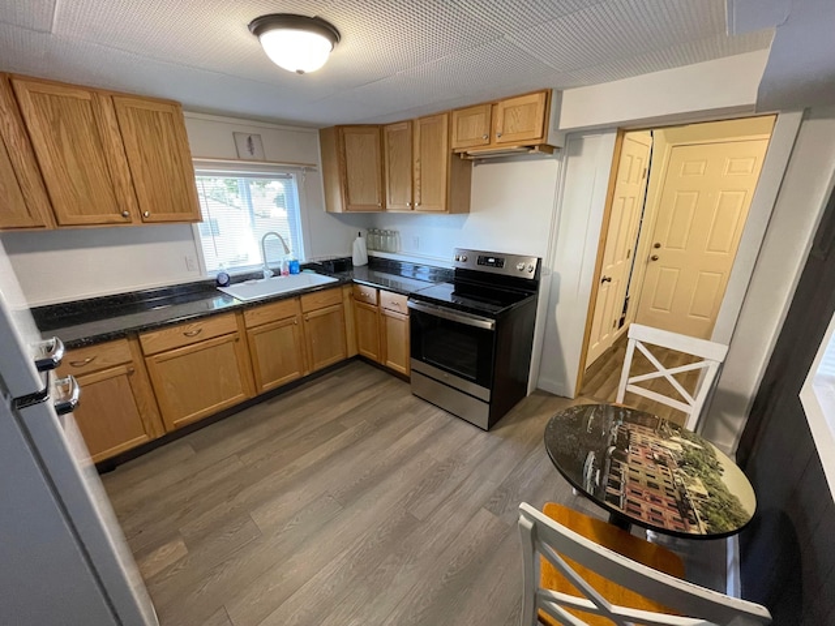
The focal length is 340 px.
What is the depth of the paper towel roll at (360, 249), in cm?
364.4
